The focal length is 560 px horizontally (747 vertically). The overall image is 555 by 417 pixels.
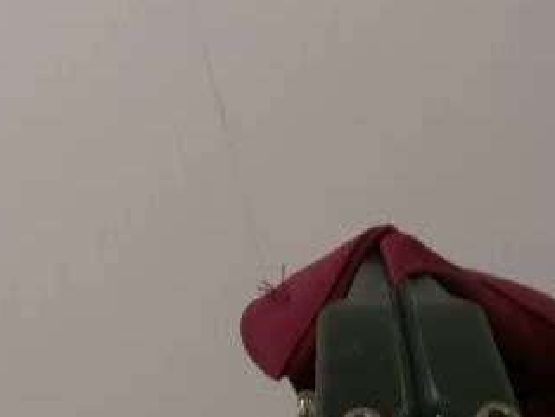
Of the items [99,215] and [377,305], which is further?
[99,215]

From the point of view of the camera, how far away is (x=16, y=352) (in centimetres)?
63.4

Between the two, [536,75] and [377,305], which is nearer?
[377,305]

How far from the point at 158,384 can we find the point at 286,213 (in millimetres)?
211

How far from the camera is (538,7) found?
73.2 cm

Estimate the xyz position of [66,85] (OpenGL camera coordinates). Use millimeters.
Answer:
(-225, 97, -648)

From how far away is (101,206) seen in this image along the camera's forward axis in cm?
65.0

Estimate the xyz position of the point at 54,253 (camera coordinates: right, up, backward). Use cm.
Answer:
(-24.2, -3.9, -64.2)

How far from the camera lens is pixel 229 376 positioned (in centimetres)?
66.5

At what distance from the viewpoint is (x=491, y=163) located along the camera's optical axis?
2.354ft

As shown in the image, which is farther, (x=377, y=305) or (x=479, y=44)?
(x=479, y=44)

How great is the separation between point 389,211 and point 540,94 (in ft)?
0.80

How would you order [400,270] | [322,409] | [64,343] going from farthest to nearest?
[64,343]
[400,270]
[322,409]

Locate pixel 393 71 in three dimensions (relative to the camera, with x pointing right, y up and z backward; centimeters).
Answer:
(14.5, 12.5, -70.1)

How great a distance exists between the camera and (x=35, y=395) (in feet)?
2.08

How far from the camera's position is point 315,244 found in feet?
2.23

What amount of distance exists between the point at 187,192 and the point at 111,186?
8.2cm

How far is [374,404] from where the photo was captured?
3.69 inches

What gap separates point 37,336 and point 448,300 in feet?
2.00

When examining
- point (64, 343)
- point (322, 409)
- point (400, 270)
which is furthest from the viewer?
point (64, 343)

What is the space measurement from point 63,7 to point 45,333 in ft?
0.87

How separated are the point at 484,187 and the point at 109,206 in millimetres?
460

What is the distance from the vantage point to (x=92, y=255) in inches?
25.50
